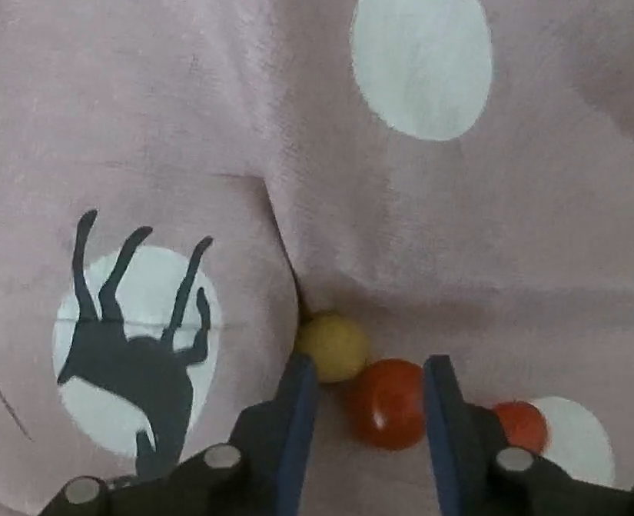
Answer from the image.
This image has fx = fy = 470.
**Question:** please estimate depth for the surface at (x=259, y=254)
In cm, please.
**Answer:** Along the camera's viewing axis, the surface at (x=259, y=254) is 14.4 cm out.

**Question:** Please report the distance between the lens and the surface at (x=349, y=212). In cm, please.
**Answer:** The depth of the surface at (x=349, y=212) is 14.8 cm.

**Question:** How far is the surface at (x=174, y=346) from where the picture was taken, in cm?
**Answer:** From where the picture was taken, the surface at (x=174, y=346) is about 14.2 cm away.

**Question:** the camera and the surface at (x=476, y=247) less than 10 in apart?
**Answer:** Yes.

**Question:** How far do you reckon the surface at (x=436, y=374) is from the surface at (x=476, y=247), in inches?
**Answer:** The direct distance between the surface at (x=436, y=374) and the surface at (x=476, y=247) works out to 3.0 in.

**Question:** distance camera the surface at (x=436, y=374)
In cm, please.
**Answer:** The camera sees the surface at (x=436, y=374) at a depth of 10.1 cm.

